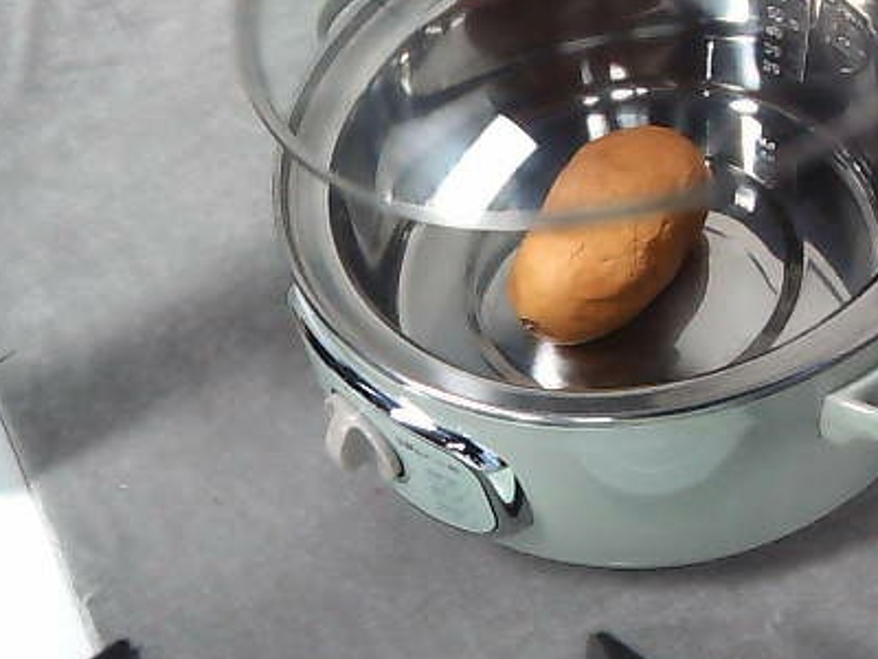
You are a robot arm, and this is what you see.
[INFO] the potato major axis length: 89 mm
[INFO] the potato grasp width: 57 mm
[INFO] the potato depth value: 355 mm
